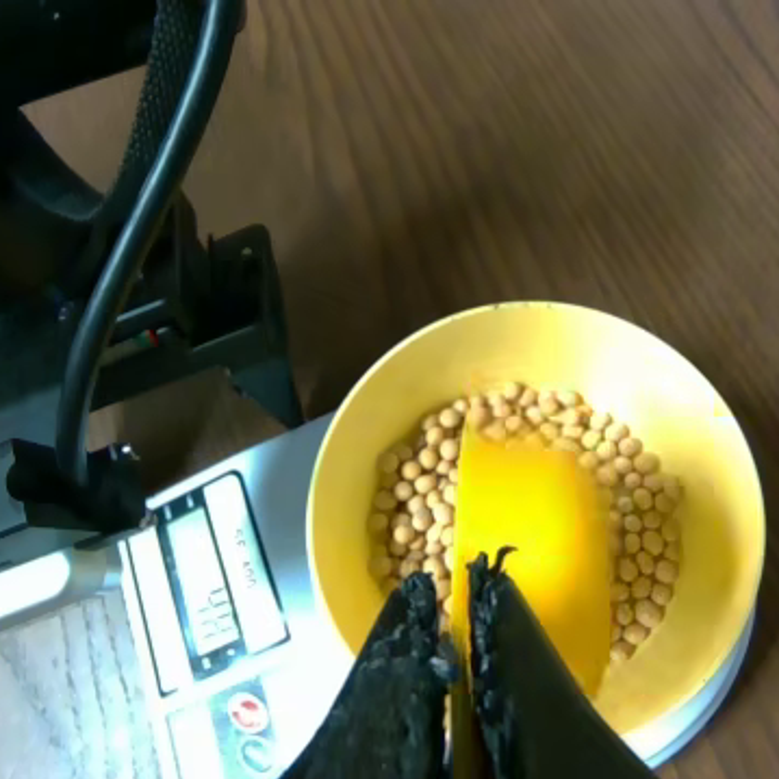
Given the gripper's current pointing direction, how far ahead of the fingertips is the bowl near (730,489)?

0.082 metres

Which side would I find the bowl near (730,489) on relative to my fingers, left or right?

Right

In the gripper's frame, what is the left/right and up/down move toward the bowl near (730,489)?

Right by 0.077 metres / down by 0.028 metres

